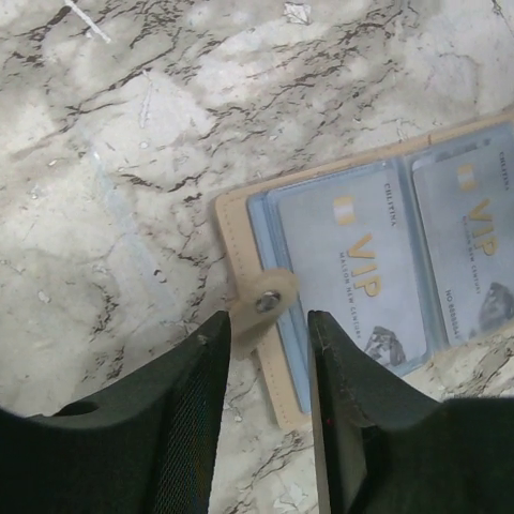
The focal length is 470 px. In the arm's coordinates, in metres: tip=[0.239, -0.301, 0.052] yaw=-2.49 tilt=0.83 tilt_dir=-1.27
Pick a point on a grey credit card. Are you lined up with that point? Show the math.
Grey credit card: at (468, 182)
Spot straight below the gripper: (240, 300)
Error right in the image ≈ 0.111 m
Error up in the image ≈ 0.048 m
Image right, in the arm's axes = (cos(yaw), sin(yaw)) = (cos(-2.49), sin(-2.49)) = (-0.795, -0.606)
Image up, in the arm's axes = (-sin(yaw), cos(yaw)) = (0.606, -0.795)
Move = error right · image right + error up · image up = 0.111 · (-0.795, -0.606) + 0.048 · (0.606, -0.795) = (-0.059, -0.105) m
Goal = tip + move = (0.239, -0.301) + (-0.059, -0.105) = (0.180, -0.406) m
Distance to move = √((-0.059)² + (-0.105)²) = 0.120 m
Lined up (within 0.02 m)? 0.120 ≥ 0.02, so no
